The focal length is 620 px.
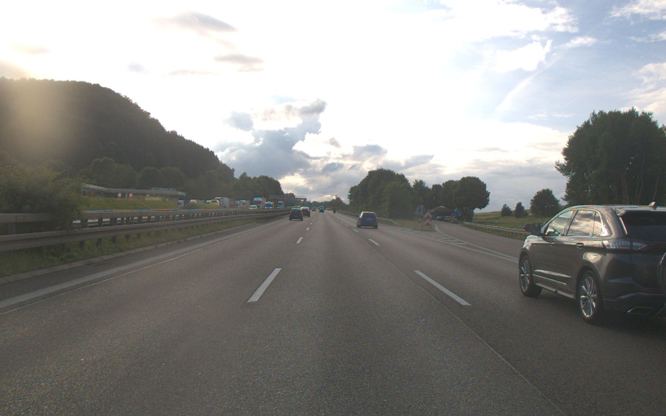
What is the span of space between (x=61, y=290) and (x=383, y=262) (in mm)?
9641

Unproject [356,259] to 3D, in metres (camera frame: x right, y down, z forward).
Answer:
(0.74, 1.52, 19.11)

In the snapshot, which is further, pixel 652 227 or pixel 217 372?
pixel 652 227

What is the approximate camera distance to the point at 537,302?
420 inches

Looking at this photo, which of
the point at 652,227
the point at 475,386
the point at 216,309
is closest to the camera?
the point at 475,386

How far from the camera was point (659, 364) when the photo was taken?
6.35 m

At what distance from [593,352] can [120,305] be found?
684cm

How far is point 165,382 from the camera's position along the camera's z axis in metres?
5.55

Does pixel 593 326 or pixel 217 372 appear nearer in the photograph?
pixel 217 372

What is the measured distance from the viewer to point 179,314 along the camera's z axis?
354 inches

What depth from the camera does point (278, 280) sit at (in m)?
13.6

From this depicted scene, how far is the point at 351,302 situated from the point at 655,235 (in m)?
4.78

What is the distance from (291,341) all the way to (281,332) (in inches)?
20.7

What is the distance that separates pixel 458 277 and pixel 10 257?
32.4ft

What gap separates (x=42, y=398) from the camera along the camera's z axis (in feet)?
16.4

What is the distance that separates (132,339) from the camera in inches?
290

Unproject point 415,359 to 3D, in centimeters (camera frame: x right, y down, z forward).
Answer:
(85, 150, 641)

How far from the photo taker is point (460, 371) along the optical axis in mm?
5988

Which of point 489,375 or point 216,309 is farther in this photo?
point 216,309

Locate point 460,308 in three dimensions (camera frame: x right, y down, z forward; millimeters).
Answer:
(2016, 1525, 9823)

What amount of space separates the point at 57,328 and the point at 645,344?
285 inches

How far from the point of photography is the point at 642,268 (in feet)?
24.7

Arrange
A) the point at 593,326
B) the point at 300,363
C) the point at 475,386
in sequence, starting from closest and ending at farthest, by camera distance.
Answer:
1. the point at 475,386
2. the point at 300,363
3. the point at 593,326
